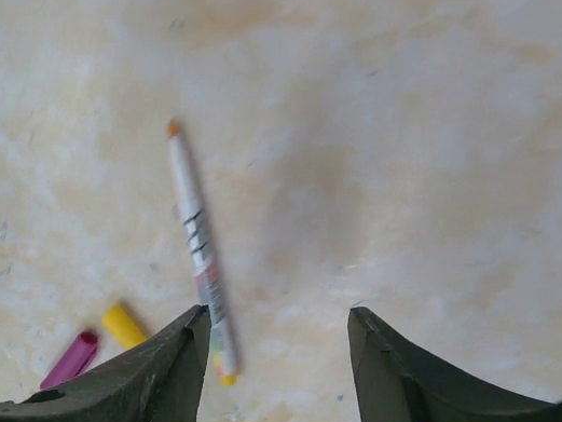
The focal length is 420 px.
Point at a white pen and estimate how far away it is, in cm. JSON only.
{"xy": [191, 212], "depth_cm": 20.6}
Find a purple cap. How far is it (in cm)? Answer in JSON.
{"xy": [81, 352], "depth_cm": 22.2}
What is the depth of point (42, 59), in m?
0.187
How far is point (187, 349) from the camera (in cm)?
10.9
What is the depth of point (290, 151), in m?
0.196
